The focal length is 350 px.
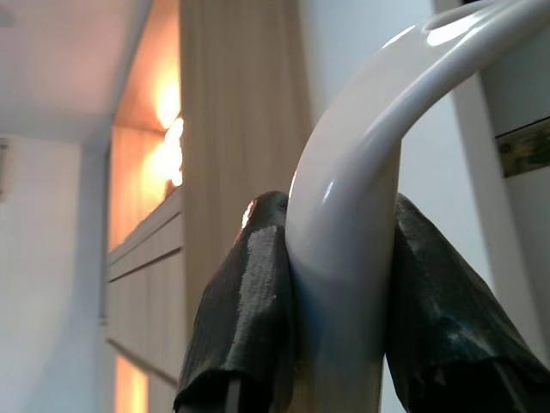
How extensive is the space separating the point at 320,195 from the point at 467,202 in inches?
30.21

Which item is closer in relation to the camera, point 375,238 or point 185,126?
point 375,238

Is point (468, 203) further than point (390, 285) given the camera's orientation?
Yes

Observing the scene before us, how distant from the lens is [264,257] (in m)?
0.062

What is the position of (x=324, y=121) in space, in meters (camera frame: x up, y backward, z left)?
(0.015, -0.066, -0.009)

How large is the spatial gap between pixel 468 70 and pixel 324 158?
29mm

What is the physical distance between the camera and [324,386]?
68 mm

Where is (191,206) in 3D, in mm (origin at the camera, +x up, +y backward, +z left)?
(-17, -854, 214)

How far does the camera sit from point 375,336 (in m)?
0.067

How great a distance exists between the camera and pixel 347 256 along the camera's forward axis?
0.198ft

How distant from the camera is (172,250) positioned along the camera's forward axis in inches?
34.99

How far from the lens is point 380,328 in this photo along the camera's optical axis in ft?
0.219

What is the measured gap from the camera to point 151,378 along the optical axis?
941 millimetres

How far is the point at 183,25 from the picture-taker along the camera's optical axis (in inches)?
38.96

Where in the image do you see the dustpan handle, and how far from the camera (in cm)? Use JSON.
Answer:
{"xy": [362, 215], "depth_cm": 5.9}

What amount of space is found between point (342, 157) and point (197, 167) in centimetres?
86.1

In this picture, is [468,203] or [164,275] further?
[164,275]
